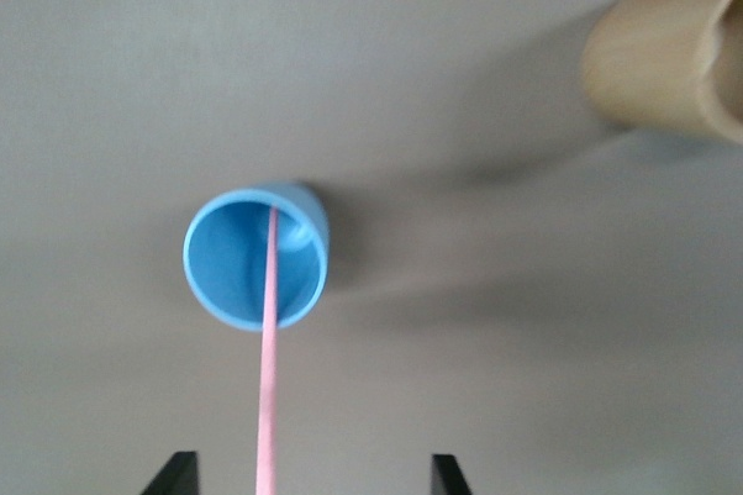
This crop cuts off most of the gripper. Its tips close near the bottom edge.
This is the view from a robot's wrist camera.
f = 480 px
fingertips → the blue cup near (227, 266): 6.7 inches
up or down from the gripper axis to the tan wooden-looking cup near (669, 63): up
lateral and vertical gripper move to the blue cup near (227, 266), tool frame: left: 2.6 inches, then up: 2.5 inches
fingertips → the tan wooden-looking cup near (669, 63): 9.0 inches
